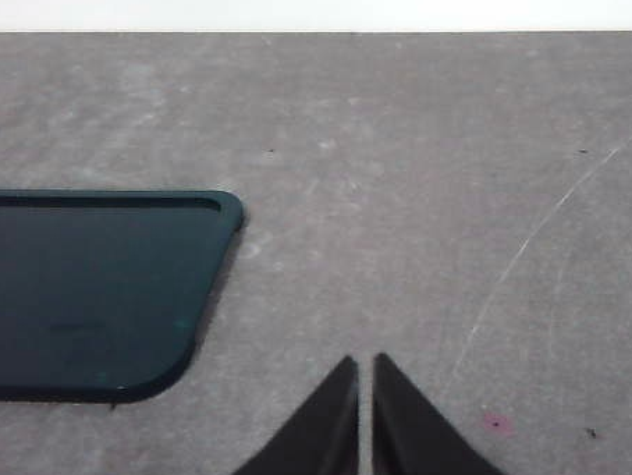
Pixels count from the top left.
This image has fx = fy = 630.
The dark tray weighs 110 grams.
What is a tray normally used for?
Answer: Holding or carrying items
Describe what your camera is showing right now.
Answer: A dark tray with a raised rim sits on the left of a worn, scratched grey surface, with the dark tips of my gripper at the bottom of the view.
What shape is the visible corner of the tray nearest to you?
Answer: It is rounded.
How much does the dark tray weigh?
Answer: 110 grams
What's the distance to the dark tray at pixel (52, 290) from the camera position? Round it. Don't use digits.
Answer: Thirty-three centimetres
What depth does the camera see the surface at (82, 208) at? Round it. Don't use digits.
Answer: Forty centimetres
